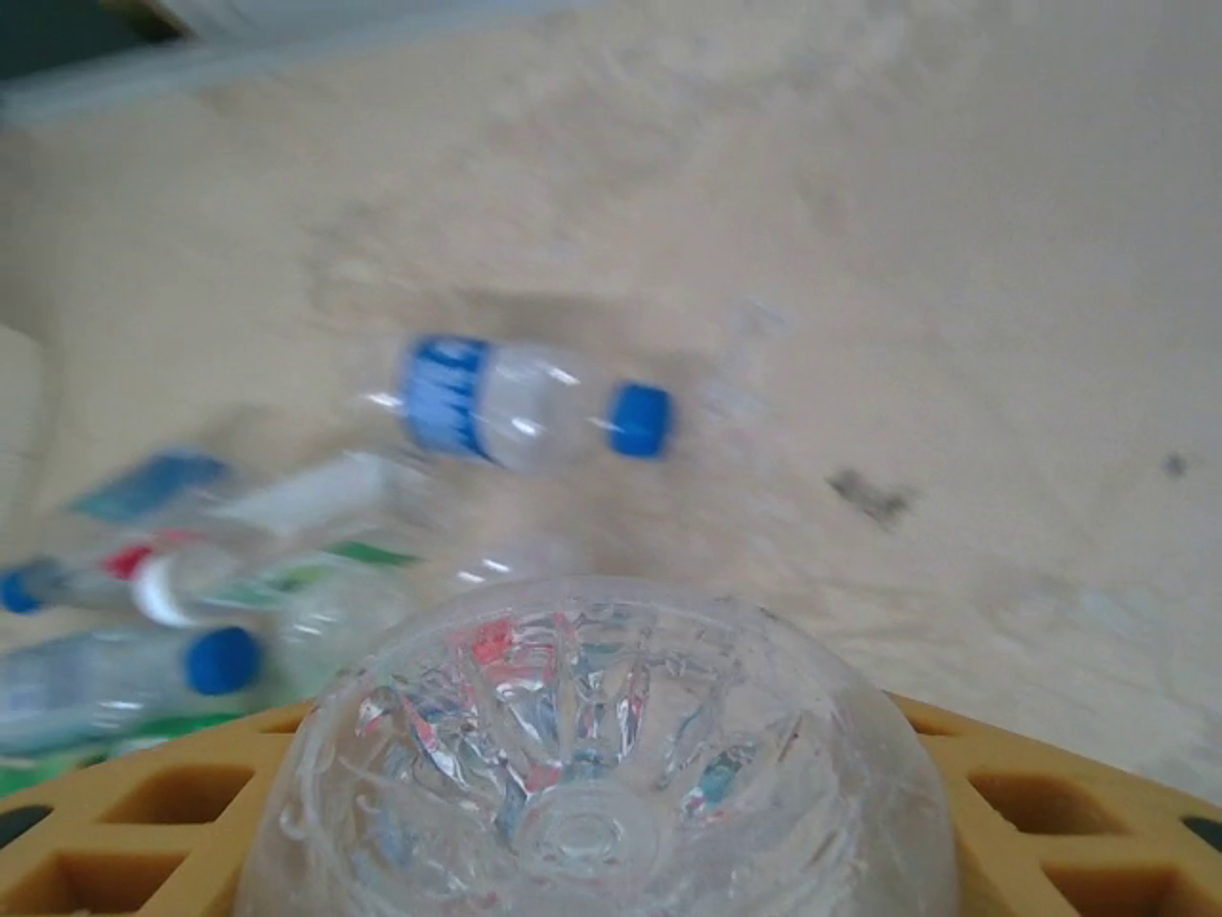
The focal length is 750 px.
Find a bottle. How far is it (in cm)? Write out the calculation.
Pixel: (604, 755)
Edges: (291, 746), (923, 746)
Size in pixels = 923 − 291 = 632 px
Actual size ≈ 6.1 cm
Depth = focal length × actual size / size in pixels = 750 × 6.1 / 632 = 7.2 cm
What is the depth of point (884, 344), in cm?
30.5
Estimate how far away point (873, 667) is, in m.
0.277
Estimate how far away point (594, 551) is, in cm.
33.4
